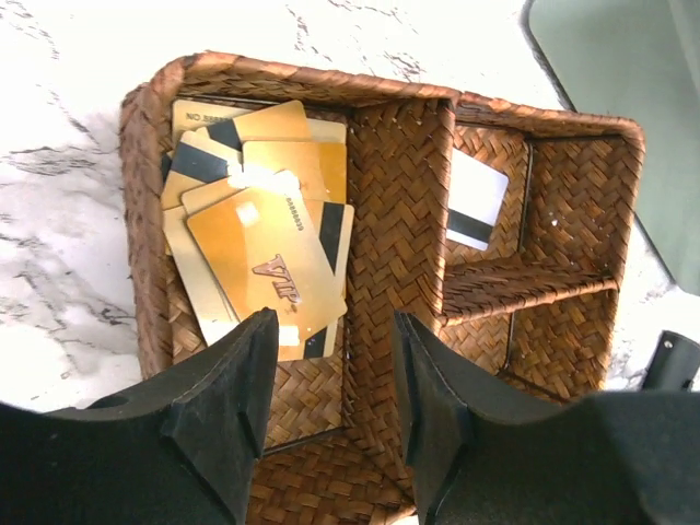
Seen from the camera, point x=202, y=360 lies at a depth of 3.8 inches.
Seen from the camera, point x=267, y=97 lies at a depth of 7.4 inches.
Seen from the camera, point x=61, y=378 lies at a depth of 7.2 inches.
Seen from the camera, point x=38, y=131 lies at a depth of 6.3 inches.
